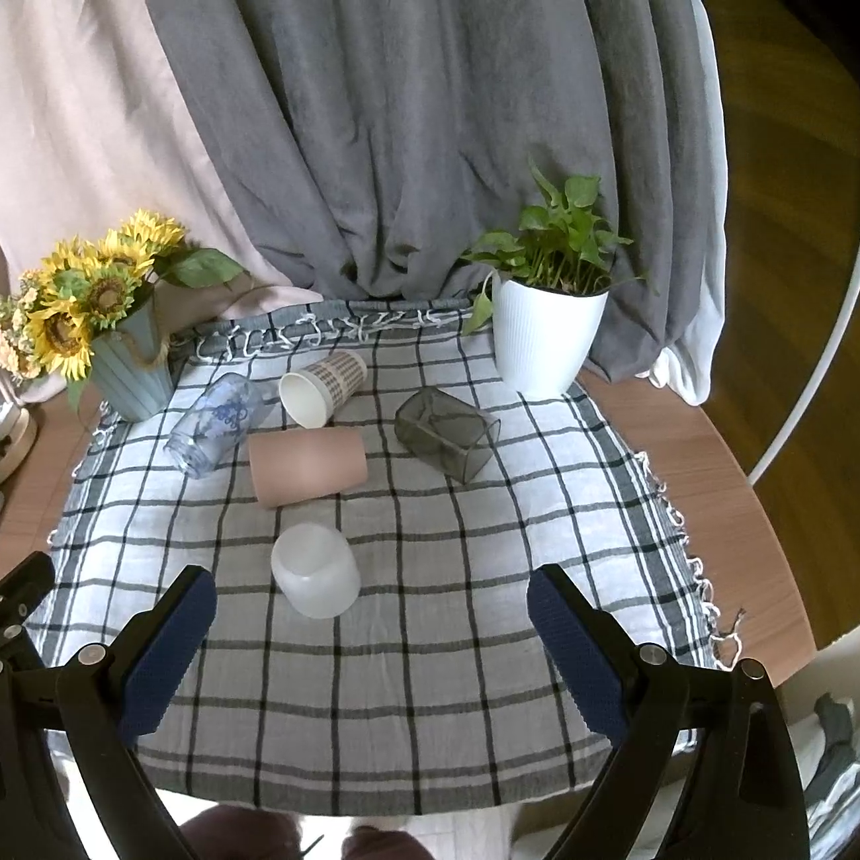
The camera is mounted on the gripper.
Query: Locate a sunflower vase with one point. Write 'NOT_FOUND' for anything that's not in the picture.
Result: (x=131, y=380)
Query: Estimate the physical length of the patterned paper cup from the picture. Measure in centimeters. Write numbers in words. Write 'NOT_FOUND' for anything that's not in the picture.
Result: Eleven centimetres.
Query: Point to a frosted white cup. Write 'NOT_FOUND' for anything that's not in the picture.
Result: (x=315, y=567)
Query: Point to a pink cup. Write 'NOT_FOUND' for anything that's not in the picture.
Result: (x=305, y=464)
